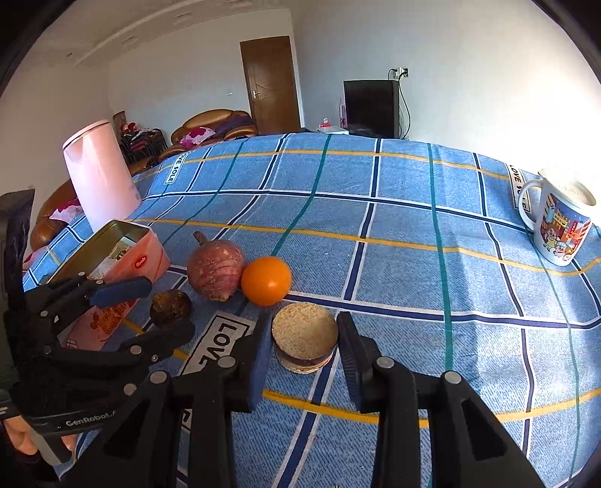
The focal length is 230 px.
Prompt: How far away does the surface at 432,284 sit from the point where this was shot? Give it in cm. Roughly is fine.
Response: About 17 cm.

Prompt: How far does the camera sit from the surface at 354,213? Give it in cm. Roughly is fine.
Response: About 26 cm.

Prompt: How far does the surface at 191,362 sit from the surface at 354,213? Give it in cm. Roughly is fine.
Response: About 22 cm.

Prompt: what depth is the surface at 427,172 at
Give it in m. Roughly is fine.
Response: About 0.26 m.

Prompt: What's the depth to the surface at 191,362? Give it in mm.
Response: About 140 mm.

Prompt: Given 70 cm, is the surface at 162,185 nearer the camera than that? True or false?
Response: True.

